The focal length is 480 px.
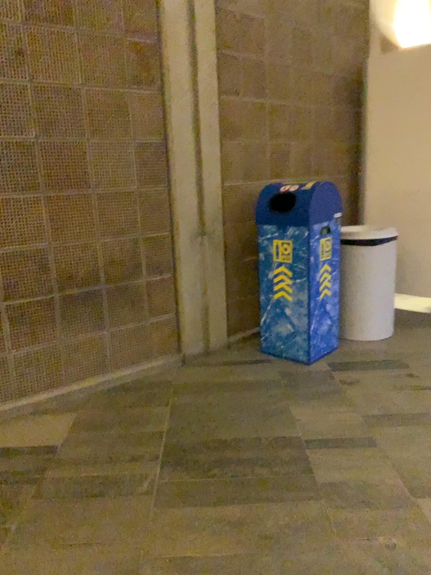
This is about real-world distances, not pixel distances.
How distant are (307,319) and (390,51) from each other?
7.40ft

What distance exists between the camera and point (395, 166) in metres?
3.62

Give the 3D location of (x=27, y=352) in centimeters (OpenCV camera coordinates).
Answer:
(-94, 36, 241)

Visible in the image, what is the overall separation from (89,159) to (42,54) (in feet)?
1.68

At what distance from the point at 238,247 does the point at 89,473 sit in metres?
1.71

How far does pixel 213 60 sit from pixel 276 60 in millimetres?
590

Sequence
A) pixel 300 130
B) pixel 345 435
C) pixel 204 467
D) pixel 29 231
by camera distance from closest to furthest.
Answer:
1. pixel 204 467
2. pixel 345 435
3. pixel 29 231
4. pixel 300 130

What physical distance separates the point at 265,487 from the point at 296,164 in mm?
2386

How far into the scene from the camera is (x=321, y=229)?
9.12ft

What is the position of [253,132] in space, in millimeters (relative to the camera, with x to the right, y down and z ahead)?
(254, -965, 3115)

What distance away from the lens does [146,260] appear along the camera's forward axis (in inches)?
107

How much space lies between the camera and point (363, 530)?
152 centimetres

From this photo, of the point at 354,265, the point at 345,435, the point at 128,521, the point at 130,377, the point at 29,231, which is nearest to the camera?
the point at 128,521

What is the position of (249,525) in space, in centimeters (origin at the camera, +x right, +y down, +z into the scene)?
(11, 79, 155)

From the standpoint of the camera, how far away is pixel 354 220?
13.3ft

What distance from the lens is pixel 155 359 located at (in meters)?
2.85

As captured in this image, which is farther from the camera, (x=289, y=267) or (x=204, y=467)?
(x=289, y=267)

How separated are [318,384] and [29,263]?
5.30ft

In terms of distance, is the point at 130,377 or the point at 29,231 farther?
the point at 130,377

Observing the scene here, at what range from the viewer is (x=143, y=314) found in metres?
2.76

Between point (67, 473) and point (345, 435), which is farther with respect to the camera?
point (345, 435)

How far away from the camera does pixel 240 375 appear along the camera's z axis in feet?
9.02

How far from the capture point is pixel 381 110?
11.9 ft
